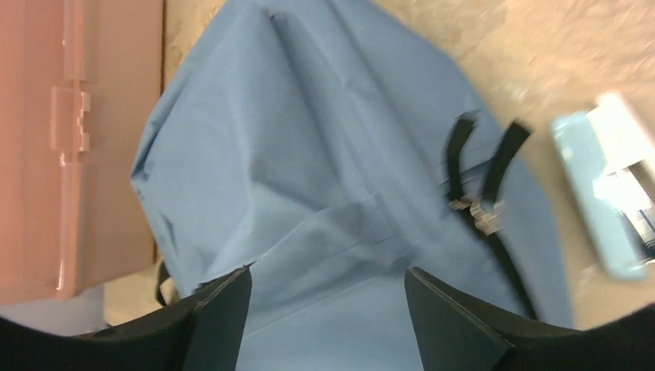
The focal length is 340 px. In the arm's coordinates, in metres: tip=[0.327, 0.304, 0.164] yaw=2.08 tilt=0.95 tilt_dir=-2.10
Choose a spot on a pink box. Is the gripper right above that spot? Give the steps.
Pink box: pixel (77, 139)
Where the gripper would land: (378, 257)
Error right in the picture ≈ -0.366 m
Error up in the picture ≈ 0.105 m
Picture right, in the arm's axes = (cos(yaw), sin(yaw)) = (cos(2.08), sin(2.08)) = (-0.487, 0.873)
Picture up, in the arm's axes = (-sin(yaw), cos(yaw)) = (-0.873, -0.487)
Move = error right × picture right + error up × picture up = -0.366 × (-0.487, 0.873) + 0.105 × (-0.873, -0.487) = (0.087, -0.371) m
New position = tip + move = (0.327, 0.304) + (0.087, -0.371) = (0.414, -0.067) m
Distance to move = √(0.087² + (-0.371)²) = 0.381 m
Lined up (within 0.02 m)? 0.381 ≥ 0.02, so no
